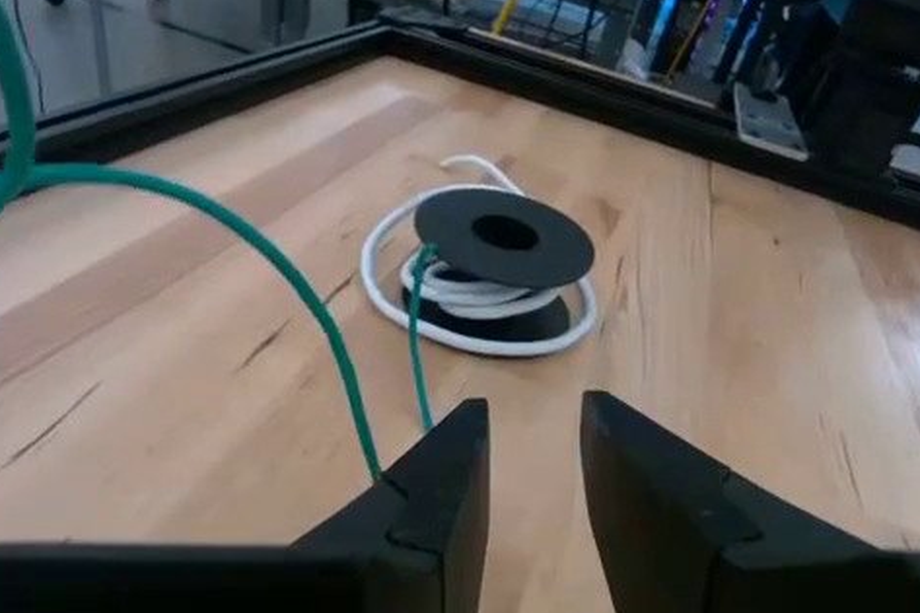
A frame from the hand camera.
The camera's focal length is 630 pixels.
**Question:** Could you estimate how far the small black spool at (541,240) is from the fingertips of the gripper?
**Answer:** 0.133 metres

